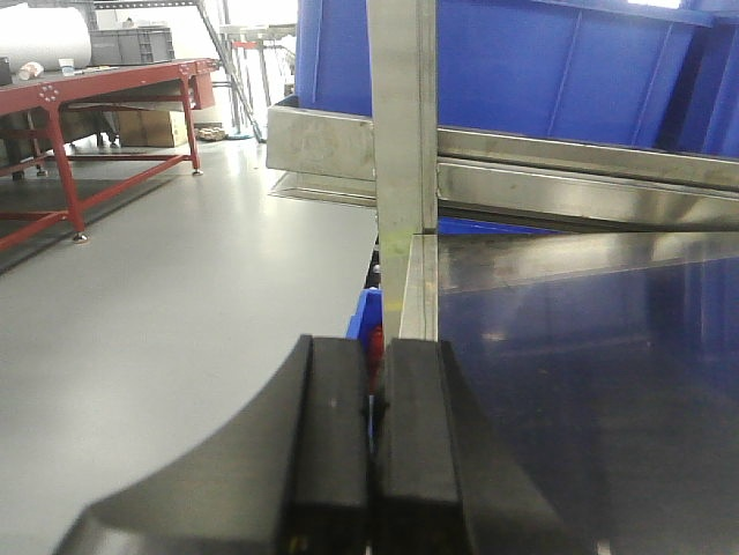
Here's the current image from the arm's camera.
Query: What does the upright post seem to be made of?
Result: It seems to be made of metal.
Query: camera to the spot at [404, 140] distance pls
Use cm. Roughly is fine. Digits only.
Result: 57
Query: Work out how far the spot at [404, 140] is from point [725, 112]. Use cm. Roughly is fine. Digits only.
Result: 36
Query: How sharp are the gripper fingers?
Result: Blurry and out of focus.
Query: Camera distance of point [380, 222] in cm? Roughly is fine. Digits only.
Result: 61
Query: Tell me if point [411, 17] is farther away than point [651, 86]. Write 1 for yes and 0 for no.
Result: 0
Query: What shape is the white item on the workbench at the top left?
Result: It looks like a cylindrical roll.
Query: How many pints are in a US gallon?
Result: There are eight pints in a US gallon.
